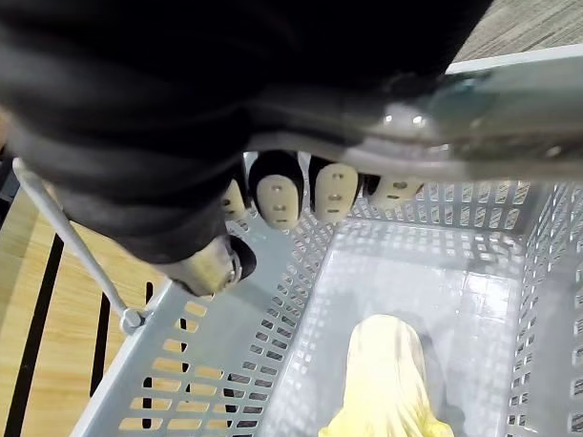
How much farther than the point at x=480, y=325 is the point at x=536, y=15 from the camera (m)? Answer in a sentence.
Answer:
The additional distance from the camera to the point at x=536, y=15, beyond the point at x=480, y=325, is 0.421m.
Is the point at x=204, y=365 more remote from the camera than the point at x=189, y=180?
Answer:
yes
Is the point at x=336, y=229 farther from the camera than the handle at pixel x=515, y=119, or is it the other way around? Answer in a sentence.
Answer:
Of the point at x=336, y=229 and the handle at pixel x=515, y=119, the more distant from the viewpoint is the point at x=336, y=229.
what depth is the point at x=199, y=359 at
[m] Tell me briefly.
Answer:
The point at x=199, y=359 lies at roughly 0.206m from the camera.
